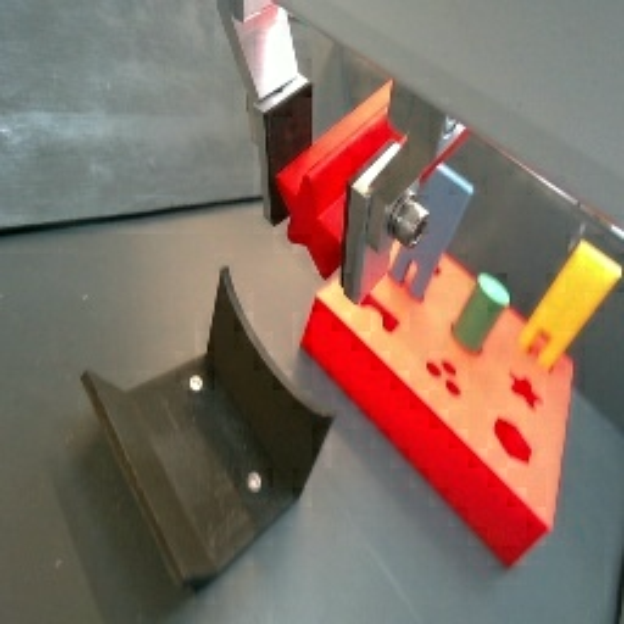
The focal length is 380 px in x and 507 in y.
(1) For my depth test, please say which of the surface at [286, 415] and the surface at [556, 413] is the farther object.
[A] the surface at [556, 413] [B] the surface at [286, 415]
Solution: A
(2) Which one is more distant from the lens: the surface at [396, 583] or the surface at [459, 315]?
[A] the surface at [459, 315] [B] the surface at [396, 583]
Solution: A
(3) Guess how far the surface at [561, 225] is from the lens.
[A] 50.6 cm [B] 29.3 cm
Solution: A
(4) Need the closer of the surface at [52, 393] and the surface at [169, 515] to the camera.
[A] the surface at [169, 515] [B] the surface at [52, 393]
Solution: A
